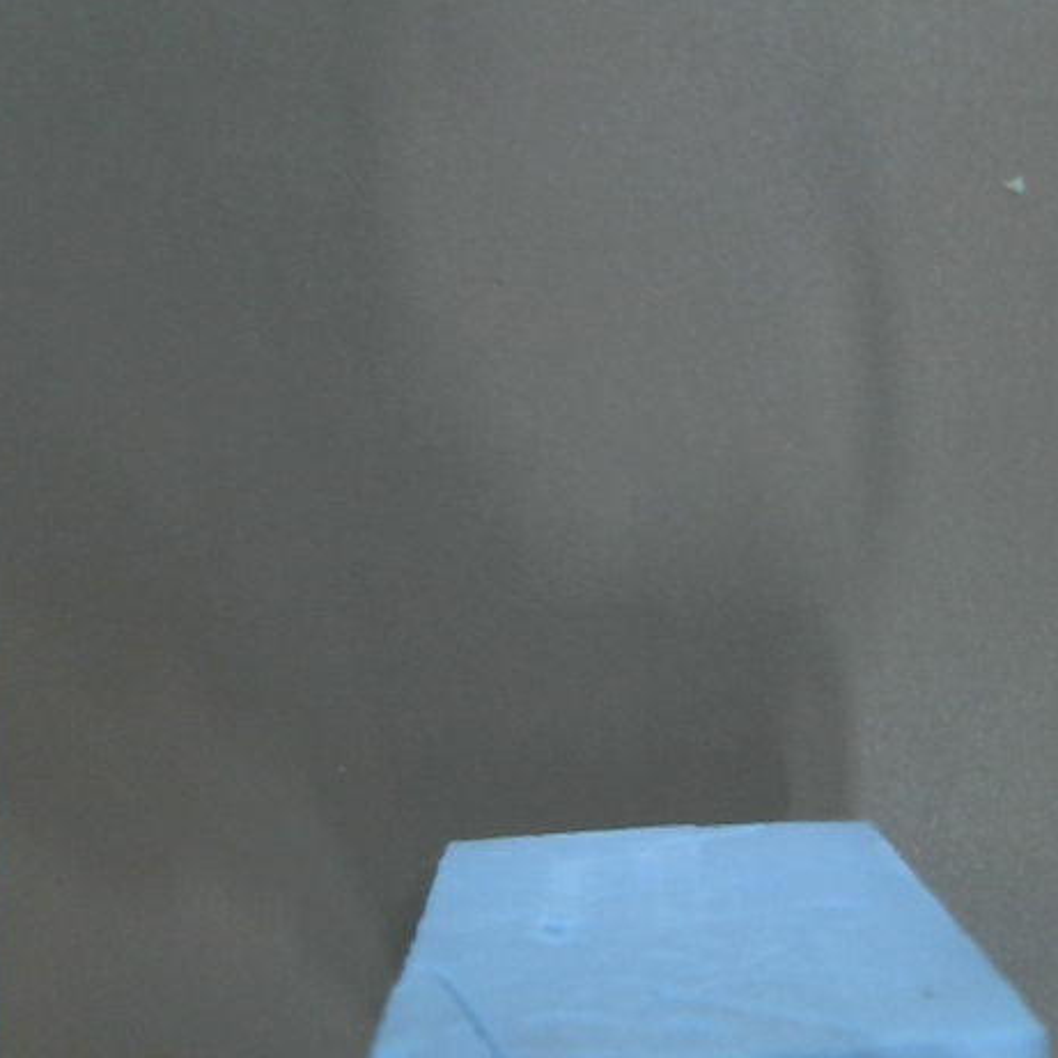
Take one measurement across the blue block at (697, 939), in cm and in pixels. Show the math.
Physical size ≈ 6.7 cm
Endpoints: (416, 939), (969, 939)
Size in pixels = 969 - 416 = 553 px
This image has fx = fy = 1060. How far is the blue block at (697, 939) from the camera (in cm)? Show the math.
Depth = focal length · physical size / size in pixels = 1060 · 6.7 / 553 = 12.8 cm
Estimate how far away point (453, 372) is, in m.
0.177
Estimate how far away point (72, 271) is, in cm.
17.6
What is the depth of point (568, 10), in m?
0.175
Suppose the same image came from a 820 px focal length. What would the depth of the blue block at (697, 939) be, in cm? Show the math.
Depth = focal length · physical size / size in pixels = 820 · 6.7 / 553 = 9.9 cm
